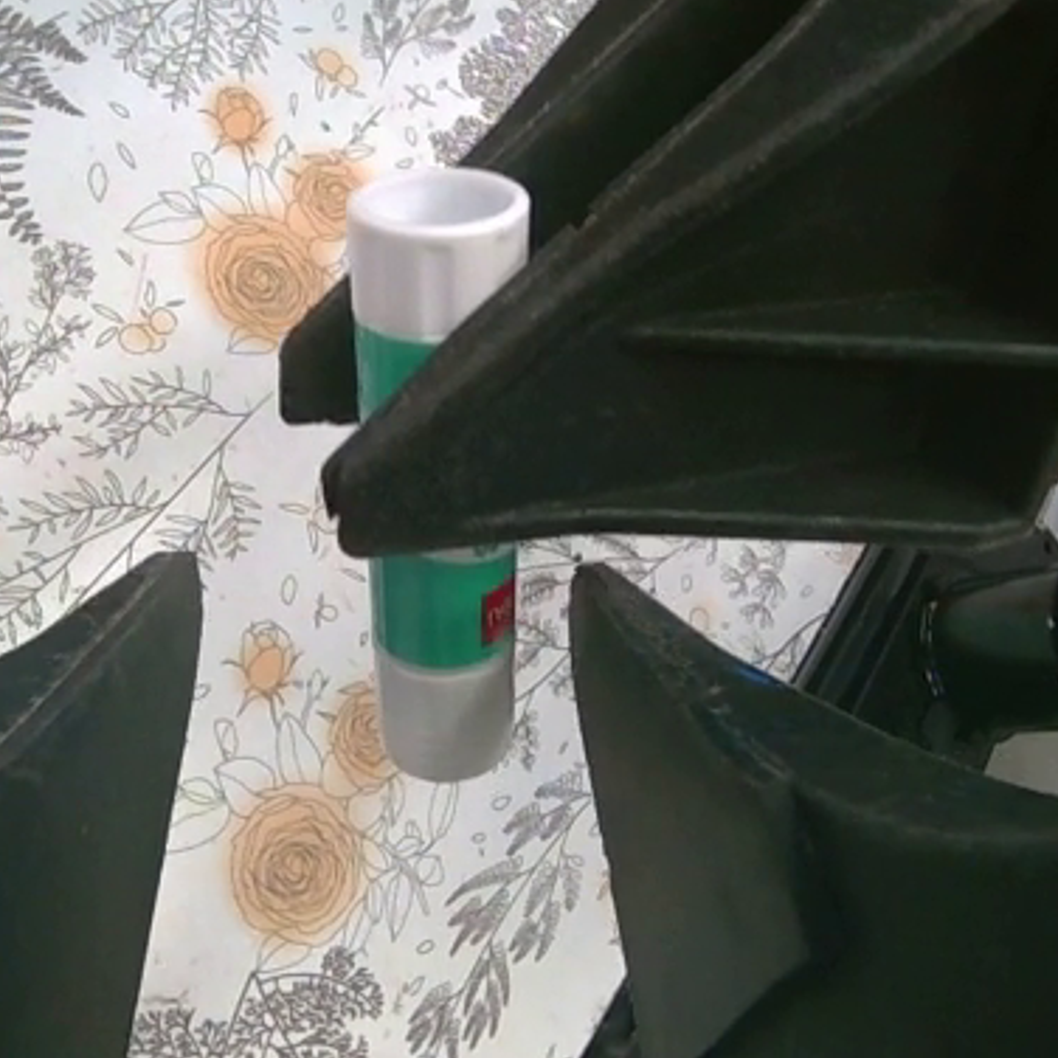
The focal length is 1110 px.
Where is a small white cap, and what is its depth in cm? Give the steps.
Pixel: (448, 718)
Edges: (382, 716), (512, 714)
Size in the image = sqrt((512 - 382)**2 + (716 - 714)**2) = 130 px
Real size ~ 1.7 cm
Distance from the camera = focal length * real size / size in the image = 1110 * 1.7 / 130 = 14.5 cm
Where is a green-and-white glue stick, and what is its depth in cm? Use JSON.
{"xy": [434, 240], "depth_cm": 11.0}
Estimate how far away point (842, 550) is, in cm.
44.1
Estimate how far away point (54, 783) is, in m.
0.09
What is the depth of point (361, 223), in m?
0.11
